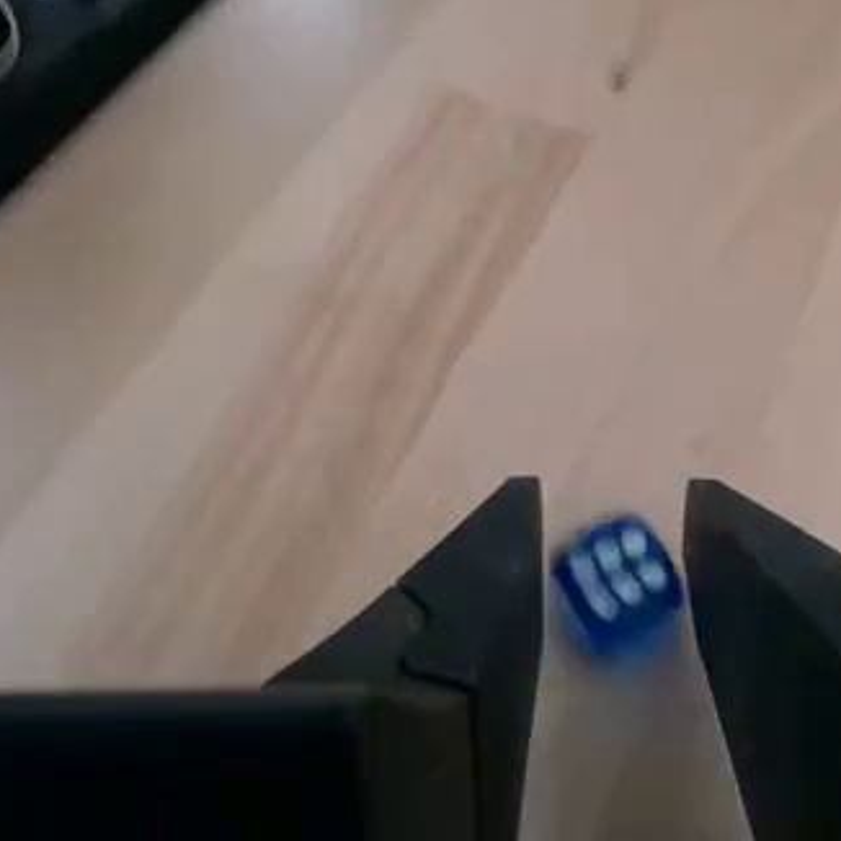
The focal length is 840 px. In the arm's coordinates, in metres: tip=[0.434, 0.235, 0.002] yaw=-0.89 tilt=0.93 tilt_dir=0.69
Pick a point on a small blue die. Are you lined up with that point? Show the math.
Small blue die: pixel (617, 589)
Going straight down, the gripper lands at: (627, 516)
Offset right in the picture ≈ -0.002 m
Offset up in the picture ≈ -0.010 m
Picture right, in the arm's axes = (cos(yaw), sin(yaw)) = (cos(-0.89), sin(-0.89)) = (0.629, -0.777)
Picture up, in the arm's axes = (-sin(yaw), cos(yaw)) = (0.777, 0.629)
Move = offset right × picture right + offset up × picture up = -0.002 × (0.629, -0.777) + (-0.010) × (0.777, 0.629) = (-0.009, -0.005) m
New position = tip + move = (0.434, 0.235) + (-0.009, -0.005) = (0.425, 0.230) m
Distance to move = √((-0.009)² + (-0.005)²) = 0.010 m
Lined up (within 0.02 m)? 0.010 < 0.02, so yes
